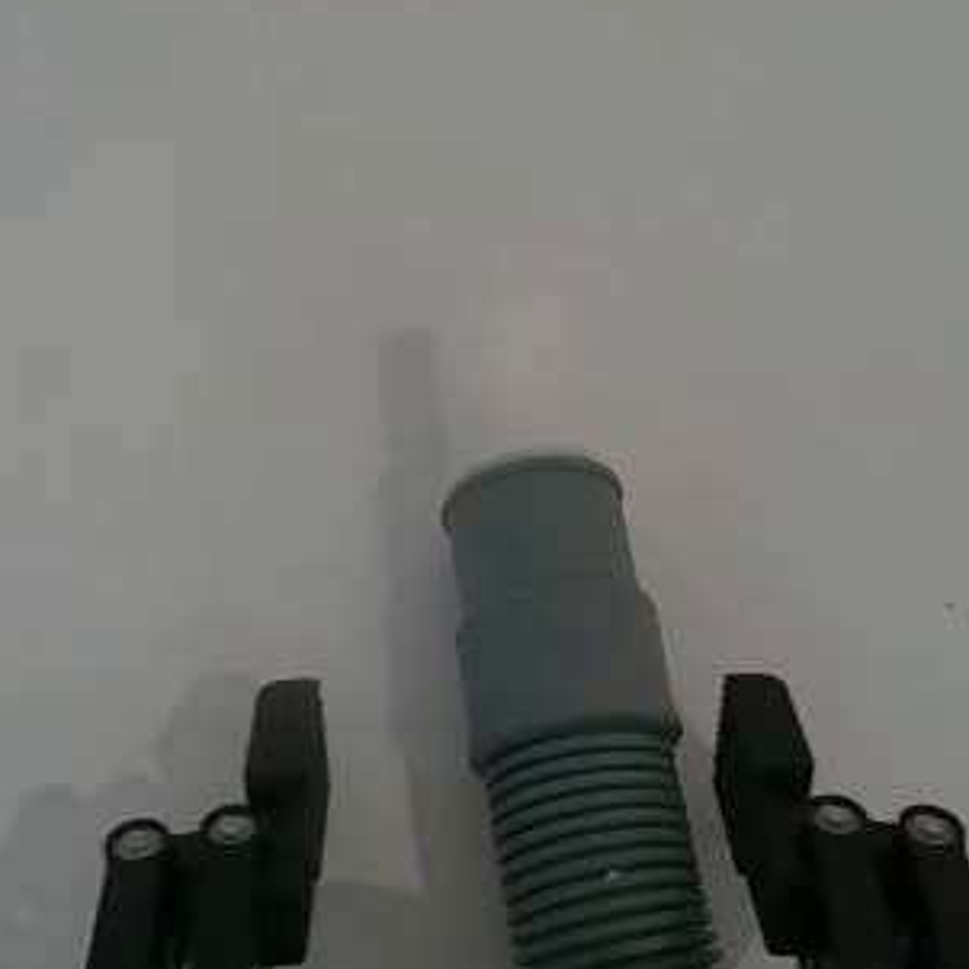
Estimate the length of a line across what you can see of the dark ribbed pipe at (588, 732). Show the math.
Real size ≈ 2.7 cm
Edges: (469, 754), (678, 716)
Apparent size = √((678 - 469)² + (754 - 716)²) = 212 px
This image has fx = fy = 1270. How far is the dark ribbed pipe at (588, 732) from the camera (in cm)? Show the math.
Distance from the camera = focal length × real size / apparent size = 1270 × 2.7 / 212 = 16.2 cm
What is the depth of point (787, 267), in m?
0.204
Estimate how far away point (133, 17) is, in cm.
21.0
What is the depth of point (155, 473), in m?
0.188
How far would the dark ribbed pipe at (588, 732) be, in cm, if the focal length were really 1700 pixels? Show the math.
Distance from the camera = focal length × real size / apparent size = 1700 × 2.7 / 212 = 21.7 cm
